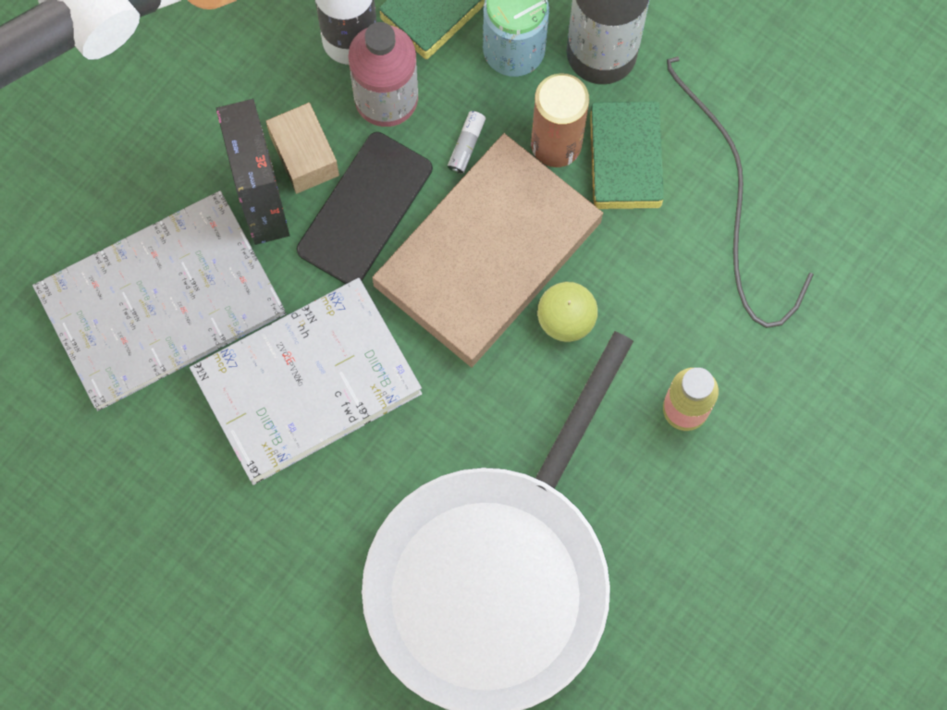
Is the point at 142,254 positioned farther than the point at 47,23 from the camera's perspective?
Yes

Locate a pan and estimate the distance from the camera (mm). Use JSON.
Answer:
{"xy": [493, 578], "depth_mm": 1933}

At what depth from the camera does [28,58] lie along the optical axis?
1625 millimetres

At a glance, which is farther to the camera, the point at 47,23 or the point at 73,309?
the point at 73,309

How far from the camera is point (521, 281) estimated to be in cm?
197.9

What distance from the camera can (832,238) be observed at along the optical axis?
2.028 m

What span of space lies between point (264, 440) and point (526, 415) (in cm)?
26.6

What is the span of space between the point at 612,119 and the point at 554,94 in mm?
126

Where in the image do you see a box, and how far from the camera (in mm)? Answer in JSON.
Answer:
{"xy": [487, 250], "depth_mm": 1988}

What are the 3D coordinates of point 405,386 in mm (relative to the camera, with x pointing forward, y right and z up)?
(1959, -68, -32)

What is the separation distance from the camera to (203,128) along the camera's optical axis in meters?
2.055

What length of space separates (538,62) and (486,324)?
0.298 m

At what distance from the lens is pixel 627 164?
201.8cm

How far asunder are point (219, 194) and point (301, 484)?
316mm

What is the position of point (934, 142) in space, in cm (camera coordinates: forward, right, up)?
(205.5, 48.6, 22.4)

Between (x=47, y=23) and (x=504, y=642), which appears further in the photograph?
(x=504, y=642)

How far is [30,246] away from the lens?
2.022m

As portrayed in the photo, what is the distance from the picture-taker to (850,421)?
197.8 centimetres

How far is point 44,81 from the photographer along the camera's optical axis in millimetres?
2068
